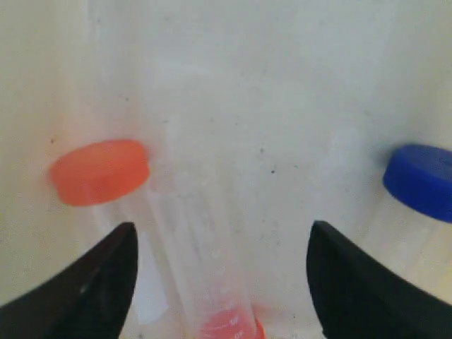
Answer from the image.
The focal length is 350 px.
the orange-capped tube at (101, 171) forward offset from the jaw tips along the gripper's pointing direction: 16 millimetres
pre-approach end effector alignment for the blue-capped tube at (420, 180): right by 64 millimetres, then up by 25 millimetres
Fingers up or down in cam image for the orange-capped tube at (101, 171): up
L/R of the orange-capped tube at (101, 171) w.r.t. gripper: left
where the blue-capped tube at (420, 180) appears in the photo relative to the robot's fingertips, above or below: above
